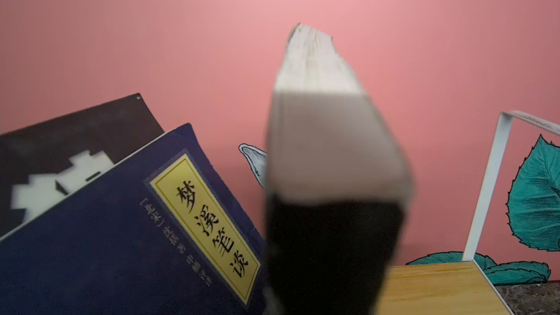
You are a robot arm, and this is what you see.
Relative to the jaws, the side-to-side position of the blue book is 76 millimetres left.
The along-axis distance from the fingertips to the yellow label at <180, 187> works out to 59 millimetres.
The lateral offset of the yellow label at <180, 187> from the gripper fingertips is 72 millimetres left.
